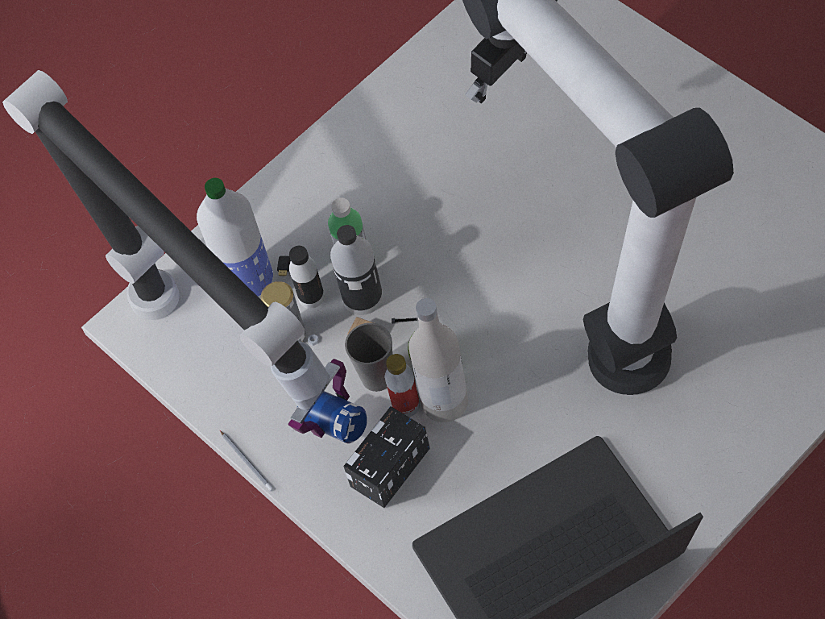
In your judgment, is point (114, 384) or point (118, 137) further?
point (118, 137)

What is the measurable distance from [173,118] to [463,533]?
5.229 feet

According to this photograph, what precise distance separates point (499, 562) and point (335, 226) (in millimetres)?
616

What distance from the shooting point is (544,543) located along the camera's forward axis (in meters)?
2.653

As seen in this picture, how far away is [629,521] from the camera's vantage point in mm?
2656

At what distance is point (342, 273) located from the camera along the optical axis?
280.1 cm

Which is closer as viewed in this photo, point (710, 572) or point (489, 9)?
point (489, 9)

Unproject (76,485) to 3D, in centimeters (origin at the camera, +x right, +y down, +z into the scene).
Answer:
(-67.2, 35.2, 348.4)

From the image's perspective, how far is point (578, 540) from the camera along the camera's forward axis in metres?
2.649

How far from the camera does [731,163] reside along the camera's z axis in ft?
7.024

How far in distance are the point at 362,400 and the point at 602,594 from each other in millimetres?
530

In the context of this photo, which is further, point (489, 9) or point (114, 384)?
point (114, 384)

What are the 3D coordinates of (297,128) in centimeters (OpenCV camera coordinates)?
(-25.5, -40.2, 387.4)

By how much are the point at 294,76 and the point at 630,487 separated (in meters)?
1.615

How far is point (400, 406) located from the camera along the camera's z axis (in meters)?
2.769

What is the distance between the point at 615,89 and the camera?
2.241 meters

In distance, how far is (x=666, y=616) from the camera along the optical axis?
3216 mm
